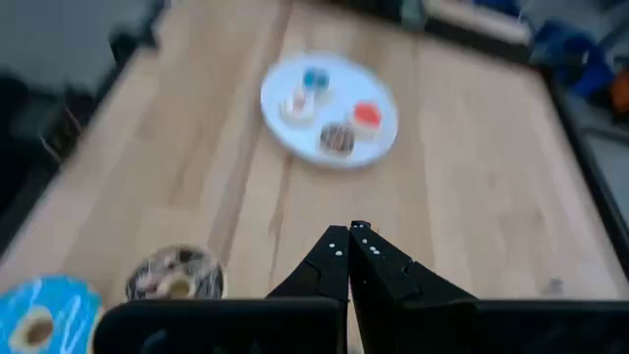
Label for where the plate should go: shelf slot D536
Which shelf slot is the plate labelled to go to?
The plate should go to shelf slot D536.

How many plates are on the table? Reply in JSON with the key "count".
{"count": 1}

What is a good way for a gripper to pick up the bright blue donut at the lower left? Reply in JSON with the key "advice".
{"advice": "Grip it gently by its outer sides and avoid squeezing it hard or smearing the top."}

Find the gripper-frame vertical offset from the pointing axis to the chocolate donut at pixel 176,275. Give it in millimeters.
To line the gripper up with the chocolate donut at pixel 176,275 in its own frame, it must move 116 millimeters down.

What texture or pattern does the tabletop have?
Wood grain in light planks

